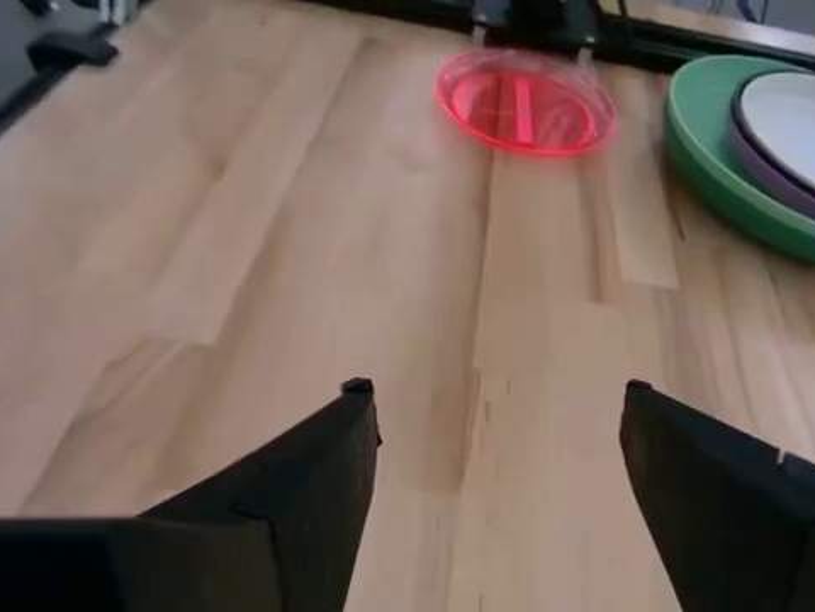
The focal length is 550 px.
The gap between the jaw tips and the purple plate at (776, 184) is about 36.9 centimeters.
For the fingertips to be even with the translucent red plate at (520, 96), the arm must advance 42.5 centimeters.
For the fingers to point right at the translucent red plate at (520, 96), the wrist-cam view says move up.
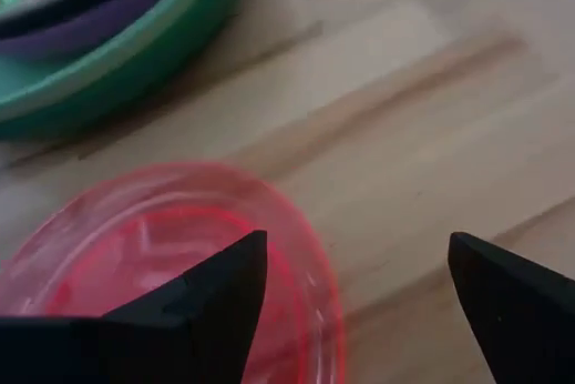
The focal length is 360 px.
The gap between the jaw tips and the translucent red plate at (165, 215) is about 11.1 centimeters.
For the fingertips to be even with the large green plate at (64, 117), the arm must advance 7.5 centimeters.
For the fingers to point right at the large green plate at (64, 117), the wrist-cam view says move up.
